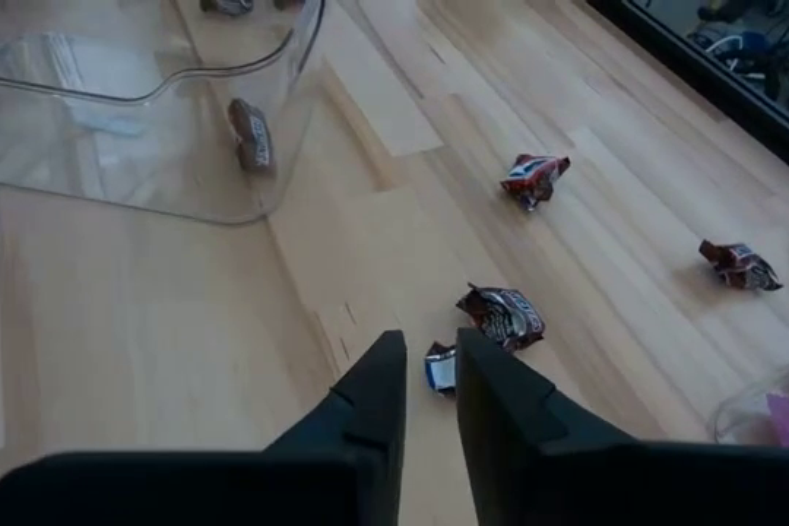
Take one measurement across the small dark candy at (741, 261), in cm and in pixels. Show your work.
Real size: about 2.5 cm
Edge pixels: (739, 288), (743, 245)
Size in pixels = sqrt((743 - 739)^2 + (288 - 245)^2) = 43 px
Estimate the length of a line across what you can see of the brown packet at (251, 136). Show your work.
Real size: about 4.4 cm
Edge pixels: (243, 99), (259, 171)
Size in pixels = sqrt((259 - 243)^2 + (171 - 99)^2) = 74 px
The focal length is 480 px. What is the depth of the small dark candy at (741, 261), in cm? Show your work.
Distance from the camera = focal length * real size / size in pixels = 480 * 2.5 / 43 = 27.9 cm
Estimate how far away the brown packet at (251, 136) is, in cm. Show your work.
Distance from the camera = focal length * real size / size in pixels = 480 * 4.4 / 74 = 28.5 cm
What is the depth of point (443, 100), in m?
0.36
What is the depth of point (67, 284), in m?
0.24
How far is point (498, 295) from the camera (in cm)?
23.5
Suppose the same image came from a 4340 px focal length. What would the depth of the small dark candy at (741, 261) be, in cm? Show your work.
Distance from the camera = focal length * real size / size in pixels = 4340 * 2.5 / 43 = 252.3 cm
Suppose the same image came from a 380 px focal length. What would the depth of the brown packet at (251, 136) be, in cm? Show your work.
Distance from the camera = focal length * real size / size in pixels = 380 * 4.4 / 74 = 22.6 cm
